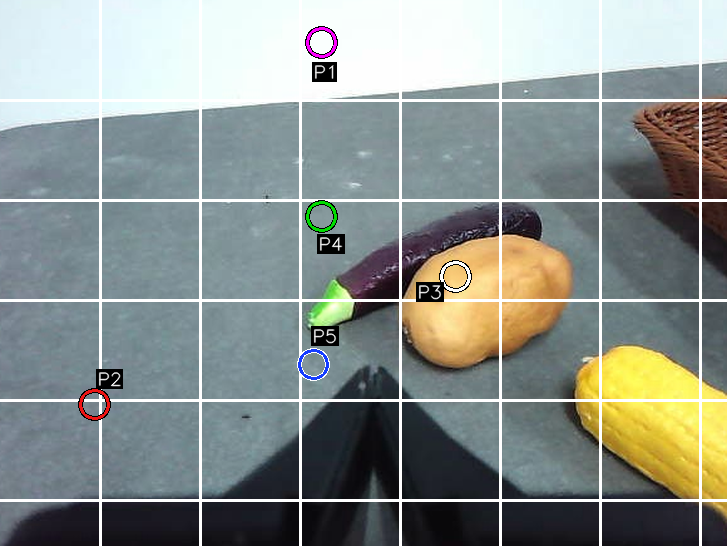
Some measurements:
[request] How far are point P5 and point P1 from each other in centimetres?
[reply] 49.9 centimetres
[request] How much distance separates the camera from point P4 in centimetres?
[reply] 45.7 centimetres
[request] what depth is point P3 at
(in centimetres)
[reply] 28.1 centimetres
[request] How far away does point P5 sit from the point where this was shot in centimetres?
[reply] 31.1 centimetres
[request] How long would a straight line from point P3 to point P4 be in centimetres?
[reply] 19.9 centimetres
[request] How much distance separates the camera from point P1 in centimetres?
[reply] 68.7 centimetres
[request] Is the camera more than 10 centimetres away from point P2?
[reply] yep
